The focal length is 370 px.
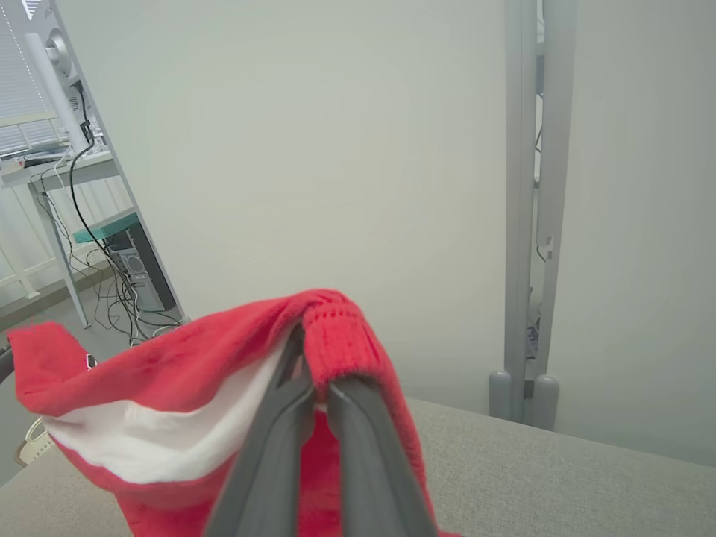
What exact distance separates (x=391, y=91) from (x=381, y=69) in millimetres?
37

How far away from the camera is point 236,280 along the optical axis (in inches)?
38.38

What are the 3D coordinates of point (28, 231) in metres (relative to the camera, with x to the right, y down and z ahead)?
(-1.816, -0.205, 1.830)

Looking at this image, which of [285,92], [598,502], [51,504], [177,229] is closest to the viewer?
[598,502]

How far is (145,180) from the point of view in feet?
3.193

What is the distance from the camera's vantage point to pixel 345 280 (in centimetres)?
80.4

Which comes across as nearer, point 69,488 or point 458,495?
point 458,495

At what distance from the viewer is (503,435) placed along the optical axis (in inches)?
17.44

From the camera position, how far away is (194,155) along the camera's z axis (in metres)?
0.849

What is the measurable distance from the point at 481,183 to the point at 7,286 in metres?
2.368

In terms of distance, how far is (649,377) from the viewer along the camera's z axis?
614 mm

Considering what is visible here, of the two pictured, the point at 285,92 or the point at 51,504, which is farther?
the point at 285,92

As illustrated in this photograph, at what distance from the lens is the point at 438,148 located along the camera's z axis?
606 millimetres

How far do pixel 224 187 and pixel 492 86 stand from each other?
1.956ft

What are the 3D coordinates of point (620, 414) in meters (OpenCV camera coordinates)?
(0.442, 0.247, 0.663)

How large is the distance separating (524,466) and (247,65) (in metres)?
0.761

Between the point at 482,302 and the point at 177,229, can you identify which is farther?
the point at 177,229

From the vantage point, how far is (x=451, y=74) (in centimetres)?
55.4

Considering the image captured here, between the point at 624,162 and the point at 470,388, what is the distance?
1.578 ft

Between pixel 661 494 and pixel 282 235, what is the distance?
714 mm

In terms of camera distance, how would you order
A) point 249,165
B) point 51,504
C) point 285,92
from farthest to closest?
point 249,165, point 285,92, point 51,504

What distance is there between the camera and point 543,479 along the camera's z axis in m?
0.383

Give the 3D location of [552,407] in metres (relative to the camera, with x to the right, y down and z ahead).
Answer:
(0.348, 0.251, 0.703)
